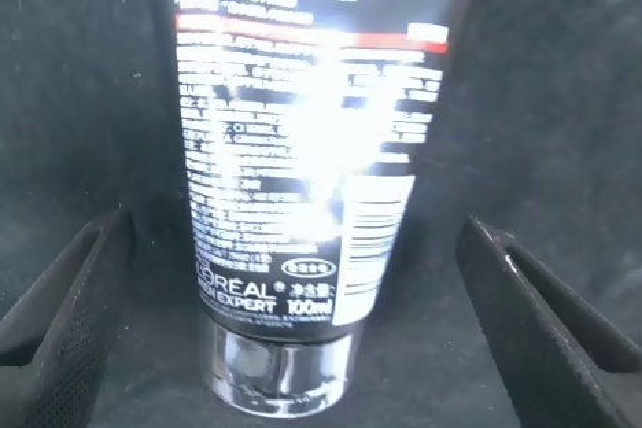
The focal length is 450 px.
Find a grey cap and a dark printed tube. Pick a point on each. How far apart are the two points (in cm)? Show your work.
Grey cap: pixel (280, 379), depth: about 11.5 cm
Dark printed tube: pixel (310, 74), depth: about 9.3 cm
Gap in the image plane: about 7.0 cm
Depth gap = 11.5 - 9.3 = 2.2 cm
Distance = sqrt(gap in the image plane^2 + depth gap^2) = sqrt(7.0^2 + 2.2^2) = 7.3 cm
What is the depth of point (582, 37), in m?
0.11
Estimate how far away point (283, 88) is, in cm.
9.4
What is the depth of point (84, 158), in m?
0.12
